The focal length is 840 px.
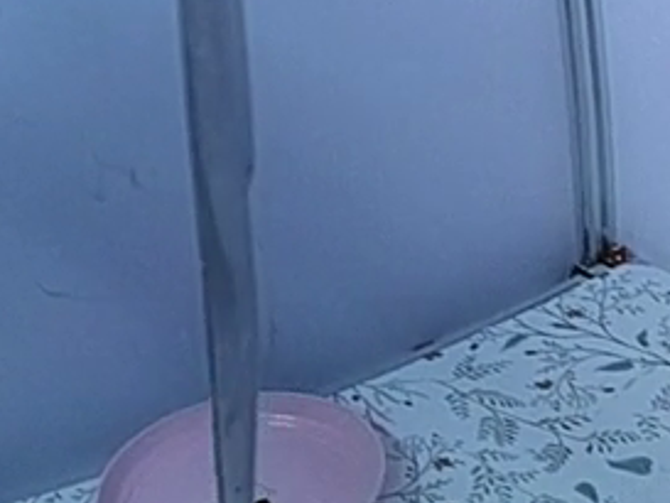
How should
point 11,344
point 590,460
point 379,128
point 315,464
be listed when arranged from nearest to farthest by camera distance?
point 590,460 < point 315,464 < point 11,344 < point 379,128

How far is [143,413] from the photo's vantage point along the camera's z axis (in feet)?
2.28

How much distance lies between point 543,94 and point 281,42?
27.7cm

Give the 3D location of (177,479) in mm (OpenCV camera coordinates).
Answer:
(-110, 168, 591)

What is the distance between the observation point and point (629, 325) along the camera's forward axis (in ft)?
2.26

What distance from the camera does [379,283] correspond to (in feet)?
2.47

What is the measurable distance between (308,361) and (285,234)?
0.411ft

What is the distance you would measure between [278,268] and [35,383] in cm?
22.3

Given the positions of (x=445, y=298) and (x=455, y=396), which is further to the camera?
(x=445, y=298)

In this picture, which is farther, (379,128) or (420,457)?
(379,128)

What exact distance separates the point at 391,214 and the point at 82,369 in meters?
0.29

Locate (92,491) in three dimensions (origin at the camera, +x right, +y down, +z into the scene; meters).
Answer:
(-0.178, 0.186, 0.600)

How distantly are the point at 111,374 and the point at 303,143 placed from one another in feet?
0.81

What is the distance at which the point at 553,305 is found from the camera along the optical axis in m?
0.74

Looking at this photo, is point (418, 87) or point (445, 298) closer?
point (418, 87)

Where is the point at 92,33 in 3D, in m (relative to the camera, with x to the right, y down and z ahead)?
(-0.176, -0.157, 0.575)

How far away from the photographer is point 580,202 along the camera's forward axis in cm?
83.2

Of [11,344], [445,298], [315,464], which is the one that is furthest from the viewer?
[445,298]

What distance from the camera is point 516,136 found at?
2.536ft

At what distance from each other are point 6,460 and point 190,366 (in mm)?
177

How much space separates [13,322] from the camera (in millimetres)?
620

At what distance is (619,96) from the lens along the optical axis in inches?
29.90

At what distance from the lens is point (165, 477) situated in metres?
0.59
